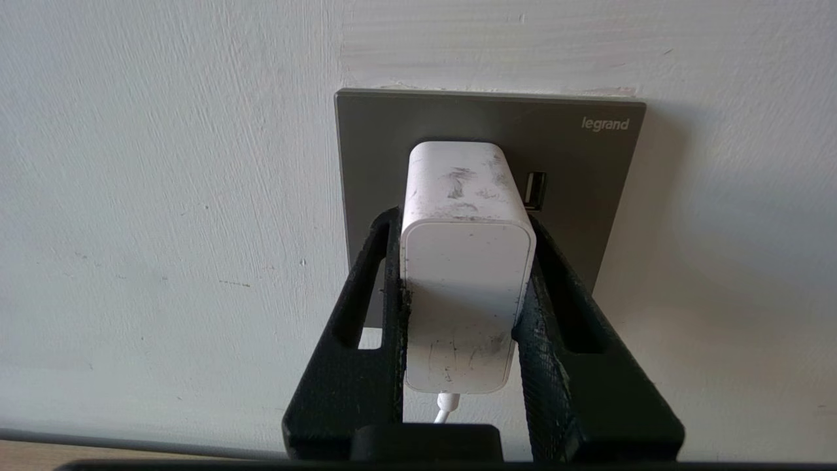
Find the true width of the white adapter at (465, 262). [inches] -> Just about 1.2 inches.
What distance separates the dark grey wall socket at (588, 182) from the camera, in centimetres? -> Close to 13.4 centimetres.
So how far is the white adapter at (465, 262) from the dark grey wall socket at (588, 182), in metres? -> Close to 0.062 metres.
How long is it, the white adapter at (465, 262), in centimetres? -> Approximately 7.2 centimetres.
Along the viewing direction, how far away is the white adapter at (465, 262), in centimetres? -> Around 9.6 centimetres.
